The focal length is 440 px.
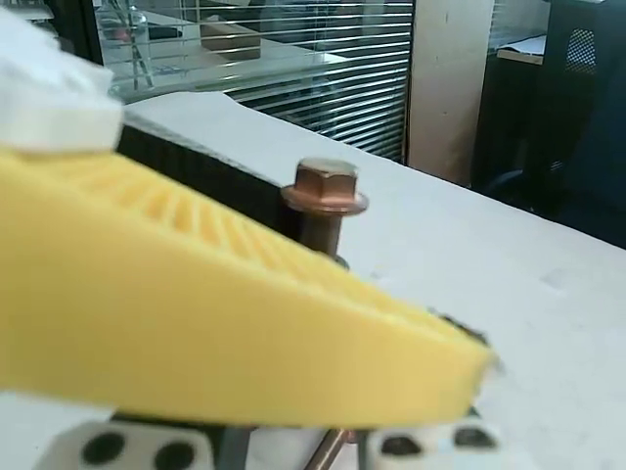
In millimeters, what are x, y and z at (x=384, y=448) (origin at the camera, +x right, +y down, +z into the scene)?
(10, 36, 74)

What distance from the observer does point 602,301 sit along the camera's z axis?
0.344 meters

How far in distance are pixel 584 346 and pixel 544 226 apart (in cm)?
16.6

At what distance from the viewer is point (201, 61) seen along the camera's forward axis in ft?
3.557

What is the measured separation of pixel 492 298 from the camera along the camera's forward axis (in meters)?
0.339

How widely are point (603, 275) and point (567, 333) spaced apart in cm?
9.7

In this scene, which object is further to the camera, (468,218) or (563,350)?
(468,218)

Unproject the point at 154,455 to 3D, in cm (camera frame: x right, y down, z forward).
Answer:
(-2.7, 3.5, 7.1)

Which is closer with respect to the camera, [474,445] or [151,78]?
[474,445]

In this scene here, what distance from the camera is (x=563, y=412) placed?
0.838 feet

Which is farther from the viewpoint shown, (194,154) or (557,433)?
(557,433)

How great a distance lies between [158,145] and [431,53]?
1577mm

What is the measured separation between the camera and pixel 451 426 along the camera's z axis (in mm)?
79

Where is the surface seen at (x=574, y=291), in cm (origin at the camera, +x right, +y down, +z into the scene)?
(20.0, 4.4, 35.2)

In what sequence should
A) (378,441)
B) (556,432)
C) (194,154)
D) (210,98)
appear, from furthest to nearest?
1. (210,98)
2. (556,432)
3. (194,154)
4. (378,441)

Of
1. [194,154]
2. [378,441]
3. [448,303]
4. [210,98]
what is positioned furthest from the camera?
[210,98]

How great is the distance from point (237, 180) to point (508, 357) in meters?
0.245

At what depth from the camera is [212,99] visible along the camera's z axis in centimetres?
78.1

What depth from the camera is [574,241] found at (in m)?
0.417

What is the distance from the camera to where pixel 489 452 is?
7.4 cm

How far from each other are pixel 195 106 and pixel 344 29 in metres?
0.761

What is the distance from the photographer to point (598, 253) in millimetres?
403

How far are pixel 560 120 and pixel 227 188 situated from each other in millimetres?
642
